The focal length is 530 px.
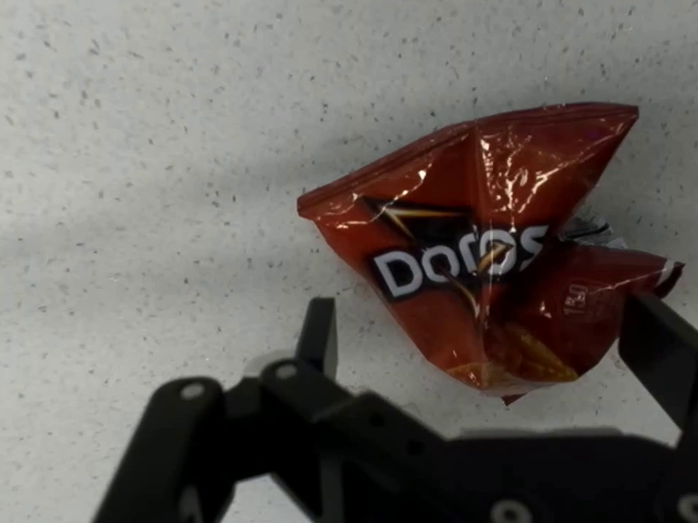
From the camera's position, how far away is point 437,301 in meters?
0.19

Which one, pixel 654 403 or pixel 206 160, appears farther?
pixel 654 403

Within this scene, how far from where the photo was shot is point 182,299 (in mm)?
242

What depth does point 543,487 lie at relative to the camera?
0.08 metres

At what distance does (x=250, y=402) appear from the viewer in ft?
0.38

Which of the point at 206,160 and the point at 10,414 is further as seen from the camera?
the point at 10,414

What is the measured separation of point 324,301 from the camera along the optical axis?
154 mm

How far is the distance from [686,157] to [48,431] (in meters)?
0.32

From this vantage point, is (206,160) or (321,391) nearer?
(321,391)

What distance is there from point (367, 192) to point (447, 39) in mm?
71

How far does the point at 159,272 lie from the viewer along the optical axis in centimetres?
23.7

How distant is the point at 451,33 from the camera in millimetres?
203

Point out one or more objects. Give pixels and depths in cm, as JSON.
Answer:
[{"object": "crumpled red packet", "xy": [475, 246], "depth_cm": 18.2}]

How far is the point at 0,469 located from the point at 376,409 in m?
0.27

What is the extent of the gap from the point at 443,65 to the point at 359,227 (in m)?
0.07

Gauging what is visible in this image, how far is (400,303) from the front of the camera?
19.8cm

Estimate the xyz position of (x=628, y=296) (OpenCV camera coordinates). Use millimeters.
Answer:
(83, 10, 154)

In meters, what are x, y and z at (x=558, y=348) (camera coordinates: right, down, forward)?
(0.073, 0.030, 0.181)
